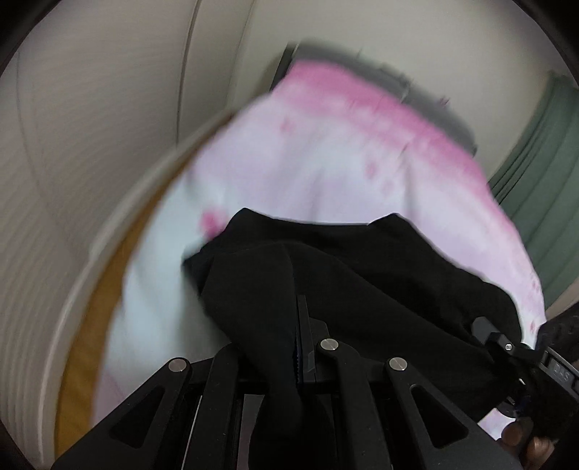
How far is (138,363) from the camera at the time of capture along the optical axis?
0.126 metres

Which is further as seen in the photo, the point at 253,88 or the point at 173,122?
the point at 253,88

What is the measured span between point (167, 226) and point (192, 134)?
1.290 m

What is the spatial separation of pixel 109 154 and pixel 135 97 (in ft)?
0.795

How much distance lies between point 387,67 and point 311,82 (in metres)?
1.002

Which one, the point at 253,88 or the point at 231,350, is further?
the point at 253,88

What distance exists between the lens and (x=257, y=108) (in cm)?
48.1

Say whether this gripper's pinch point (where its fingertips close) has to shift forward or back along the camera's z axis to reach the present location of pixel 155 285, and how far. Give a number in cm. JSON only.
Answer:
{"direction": "forward", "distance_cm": 3.8}

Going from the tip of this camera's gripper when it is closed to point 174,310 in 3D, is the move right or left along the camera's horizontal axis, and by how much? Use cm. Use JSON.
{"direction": "left", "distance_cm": 9.0}

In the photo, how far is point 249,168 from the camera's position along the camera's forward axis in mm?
306

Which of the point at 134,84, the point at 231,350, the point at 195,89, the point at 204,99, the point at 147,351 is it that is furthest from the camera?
the point at 204,99

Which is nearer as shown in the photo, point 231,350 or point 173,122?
point 231,350

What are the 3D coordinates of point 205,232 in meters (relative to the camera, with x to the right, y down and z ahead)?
(-0.081, -0.014, 0.212)

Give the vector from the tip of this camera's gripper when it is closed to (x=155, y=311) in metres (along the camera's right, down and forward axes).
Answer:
(-0.109, 0.019, 0.024)

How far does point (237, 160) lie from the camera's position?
12.07 inches

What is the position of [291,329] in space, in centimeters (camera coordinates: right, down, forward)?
(0.2, 3.5, 8.9)

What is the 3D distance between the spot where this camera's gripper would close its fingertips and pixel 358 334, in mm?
55

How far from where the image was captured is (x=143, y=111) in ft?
2.110

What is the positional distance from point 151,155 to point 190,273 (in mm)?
997

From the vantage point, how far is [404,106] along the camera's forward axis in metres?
1.054

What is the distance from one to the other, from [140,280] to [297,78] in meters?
1.069

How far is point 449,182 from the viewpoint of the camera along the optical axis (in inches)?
24.95

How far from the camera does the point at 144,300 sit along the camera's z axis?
159 mm

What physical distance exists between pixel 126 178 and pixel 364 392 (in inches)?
40.53

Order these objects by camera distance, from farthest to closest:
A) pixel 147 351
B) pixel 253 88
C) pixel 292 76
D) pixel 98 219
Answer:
pixel 253 88, pixel 292 76, pixel 98 219, pixel 147 351

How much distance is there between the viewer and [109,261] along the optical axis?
2.534ft

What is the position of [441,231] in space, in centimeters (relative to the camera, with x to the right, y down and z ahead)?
(34.0, -3.3, 40.3)
